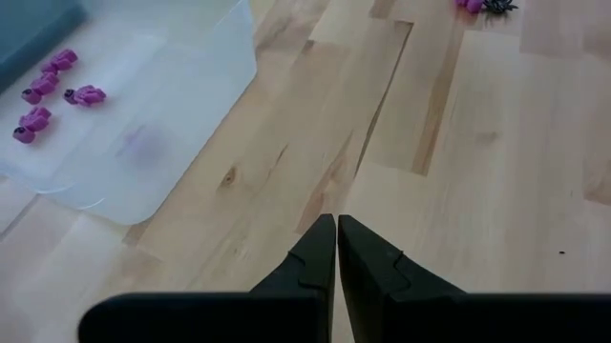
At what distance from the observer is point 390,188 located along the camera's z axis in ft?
0.653

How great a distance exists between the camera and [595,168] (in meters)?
0.188

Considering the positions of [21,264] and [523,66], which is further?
[523,66]

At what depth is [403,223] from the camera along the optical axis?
0.611ft

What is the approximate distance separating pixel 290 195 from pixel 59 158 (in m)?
0.197

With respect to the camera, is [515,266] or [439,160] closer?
[515,266]

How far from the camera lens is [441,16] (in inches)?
10.91

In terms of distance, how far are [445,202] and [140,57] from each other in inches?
11.98

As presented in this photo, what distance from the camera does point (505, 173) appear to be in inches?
7.62

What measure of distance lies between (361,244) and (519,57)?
9.73 inches

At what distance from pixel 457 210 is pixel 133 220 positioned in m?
0.208

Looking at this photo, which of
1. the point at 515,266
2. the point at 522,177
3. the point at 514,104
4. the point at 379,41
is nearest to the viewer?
the point at 515,266

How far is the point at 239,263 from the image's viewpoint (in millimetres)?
187

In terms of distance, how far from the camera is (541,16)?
10.25 inches

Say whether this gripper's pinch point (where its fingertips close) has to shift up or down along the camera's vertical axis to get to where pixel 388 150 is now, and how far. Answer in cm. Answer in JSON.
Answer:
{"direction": "up", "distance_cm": 3.6}

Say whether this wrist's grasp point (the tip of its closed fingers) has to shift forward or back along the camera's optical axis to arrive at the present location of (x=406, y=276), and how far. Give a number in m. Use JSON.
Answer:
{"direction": "back", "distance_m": 0.046}

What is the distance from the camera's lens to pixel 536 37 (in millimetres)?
249

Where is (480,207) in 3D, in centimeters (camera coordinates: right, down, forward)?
(10.4, 2.0, 18.5)

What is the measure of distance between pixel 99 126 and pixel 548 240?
33.4cm

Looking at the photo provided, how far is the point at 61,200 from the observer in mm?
158

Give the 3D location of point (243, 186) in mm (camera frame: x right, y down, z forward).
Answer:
(-44, 8, 214)

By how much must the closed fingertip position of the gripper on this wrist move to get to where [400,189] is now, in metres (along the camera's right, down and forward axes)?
(0.049, -0.010, 0.088)

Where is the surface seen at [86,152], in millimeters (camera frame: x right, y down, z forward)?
(-180, -17, 248)

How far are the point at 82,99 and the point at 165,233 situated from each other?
161 millimetres

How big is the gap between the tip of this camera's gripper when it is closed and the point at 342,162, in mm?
108

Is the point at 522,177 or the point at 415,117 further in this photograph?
the point at 415,117

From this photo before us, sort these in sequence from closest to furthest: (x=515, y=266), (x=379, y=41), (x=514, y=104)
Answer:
(x=515, y=266) → (x=514, y=104) → (x=379, y=41)
